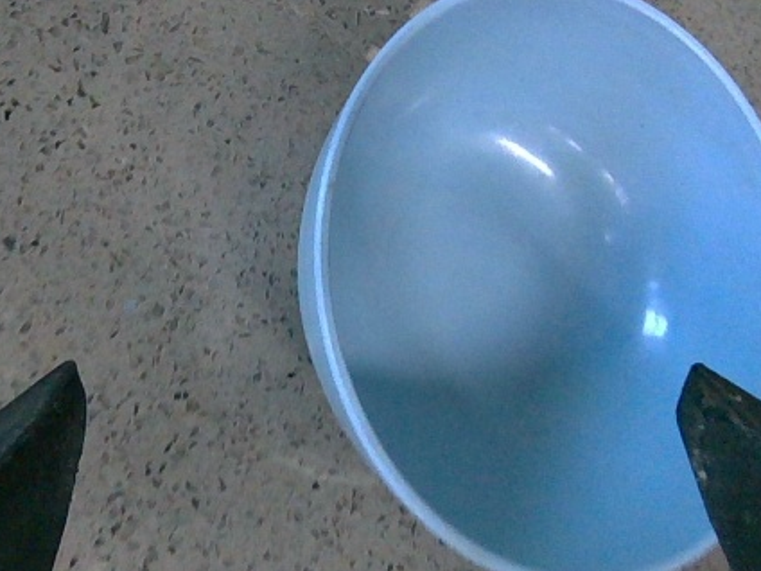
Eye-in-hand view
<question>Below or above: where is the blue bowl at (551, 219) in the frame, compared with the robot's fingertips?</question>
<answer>The blue bowl at (551, 219) appears above the robot's fingertips in the frame.</answer>
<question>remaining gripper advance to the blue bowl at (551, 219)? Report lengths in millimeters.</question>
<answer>The axial distance from the jaws to the blue bowl at (551, 219) is 114mm.</answer>
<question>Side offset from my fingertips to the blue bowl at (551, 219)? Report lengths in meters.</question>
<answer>To line the gripper up with the blue bowl at (551, 219), it needs to move 0.065m right.</answer>
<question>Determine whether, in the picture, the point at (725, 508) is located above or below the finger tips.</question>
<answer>In the picture, the point at (725, 508) is below the finger tips.</answer>
